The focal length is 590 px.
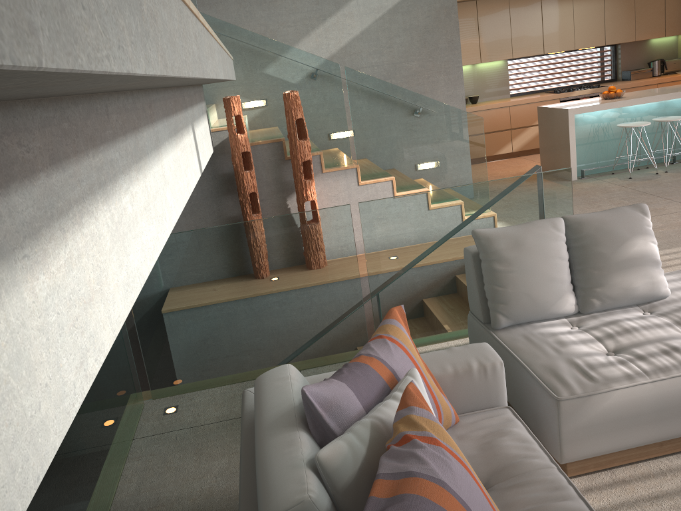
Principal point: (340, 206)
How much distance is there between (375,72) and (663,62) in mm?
6022

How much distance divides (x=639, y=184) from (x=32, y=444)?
7069 mm

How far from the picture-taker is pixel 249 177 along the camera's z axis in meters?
5.14

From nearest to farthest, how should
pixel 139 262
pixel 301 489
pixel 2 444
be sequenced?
pixel 2 444, pixel 301 489, pixel 139 262

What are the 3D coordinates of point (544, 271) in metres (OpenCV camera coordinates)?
(1.00, 0.32, 2.88)

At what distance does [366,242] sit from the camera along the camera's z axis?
349 cm

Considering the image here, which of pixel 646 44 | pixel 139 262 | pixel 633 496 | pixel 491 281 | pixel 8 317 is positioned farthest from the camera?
pixel 646 44

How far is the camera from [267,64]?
5.24 m

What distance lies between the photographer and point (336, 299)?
3531 millimetres

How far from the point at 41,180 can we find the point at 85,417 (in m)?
1.77

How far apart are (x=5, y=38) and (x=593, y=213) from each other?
10.2ft

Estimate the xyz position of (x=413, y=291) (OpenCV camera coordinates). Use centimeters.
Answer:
(45, 52, 360)

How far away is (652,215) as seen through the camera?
221 inches

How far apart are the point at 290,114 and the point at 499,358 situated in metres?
3.30

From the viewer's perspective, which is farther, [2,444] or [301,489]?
[301,489]

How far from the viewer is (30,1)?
0.35m

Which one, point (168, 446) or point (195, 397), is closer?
point (168, 446)

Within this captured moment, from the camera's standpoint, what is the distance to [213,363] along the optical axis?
350 cm

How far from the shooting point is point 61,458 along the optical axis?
2.19 m

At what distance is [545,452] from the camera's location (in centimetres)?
201

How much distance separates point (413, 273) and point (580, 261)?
99 centimetres

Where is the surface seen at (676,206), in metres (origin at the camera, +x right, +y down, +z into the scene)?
(3.30, 0.00, 5.76)

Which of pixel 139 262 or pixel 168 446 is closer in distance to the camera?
pixel 139 262
